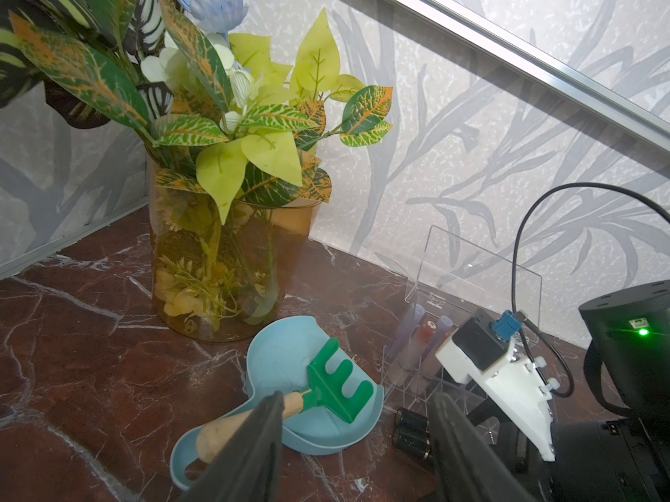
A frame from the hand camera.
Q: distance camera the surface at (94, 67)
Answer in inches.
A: It's 6.7 in away.
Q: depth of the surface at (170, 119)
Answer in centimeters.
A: The surface at (170, 119) sits about 19.2 cm away.
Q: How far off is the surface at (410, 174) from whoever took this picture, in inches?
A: 20.5 in or so.
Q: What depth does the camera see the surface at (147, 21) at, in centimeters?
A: Looks like 22.5 cm.
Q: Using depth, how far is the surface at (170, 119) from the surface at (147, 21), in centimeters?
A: My estimate is 9.7 cm.
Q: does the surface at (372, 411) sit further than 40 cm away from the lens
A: nope
